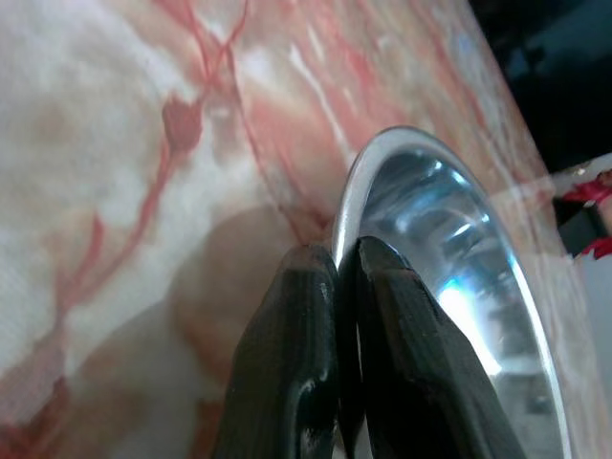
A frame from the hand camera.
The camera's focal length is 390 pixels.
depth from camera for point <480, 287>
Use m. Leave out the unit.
0.195
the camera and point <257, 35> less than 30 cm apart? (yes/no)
yes
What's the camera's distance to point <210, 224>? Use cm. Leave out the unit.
12.5
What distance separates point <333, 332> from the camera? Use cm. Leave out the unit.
6.5
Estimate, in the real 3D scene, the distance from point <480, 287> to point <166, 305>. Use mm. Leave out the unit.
154
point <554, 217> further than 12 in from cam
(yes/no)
yes
